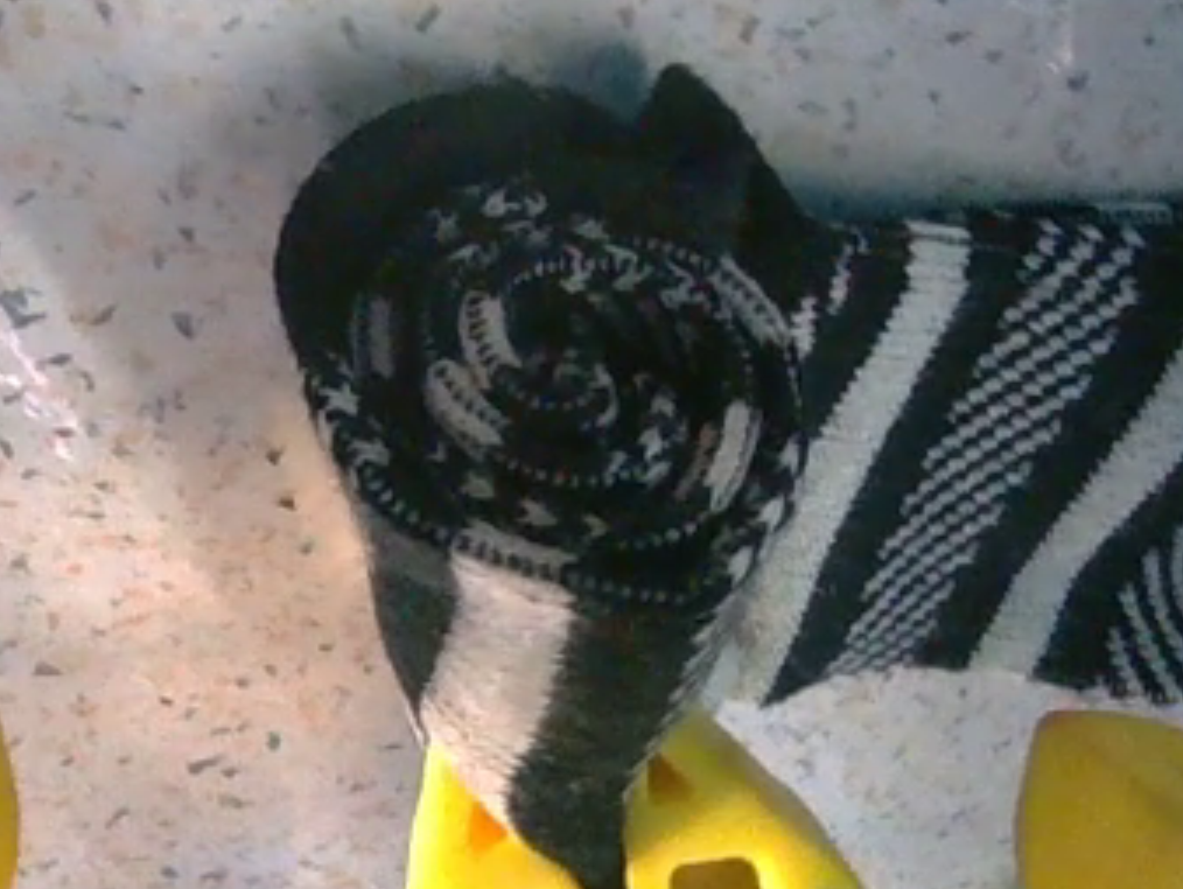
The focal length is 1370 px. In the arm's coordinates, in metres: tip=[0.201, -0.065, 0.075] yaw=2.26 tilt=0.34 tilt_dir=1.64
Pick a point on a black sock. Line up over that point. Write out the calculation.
Black sock: pixel (659, 425)
Spot straight below the gripper: (418, 479)
Offset right in the image ≈ 0.021 m
Offset up in the image ≈ 0.001 m
Image right, in the arm's axes = (cos(yaw), sin(yaw)) = (cos(2.26), sin(2.26)) = (-0.636, 0.772)
Image up, in the arm's axes = (-sin(yaw), cos(yaw)) = (-0.772, -0.636)
Move = offset right × image right + offset up × image up = 0.021 × (-0.636, 0.772) + 0.001 × (-0.772, -0.636) = (-0.014, 0.016) m
Target = tip + move = (0.201, -0.065) + (-0.014, 0.016) = (0.187, -0.049) m
Distance to move = √((-0.014)² + 0.016²) = 0.021 m
Already lined up (within 0.02 m)? 0.021 ≥ 0.02, so no
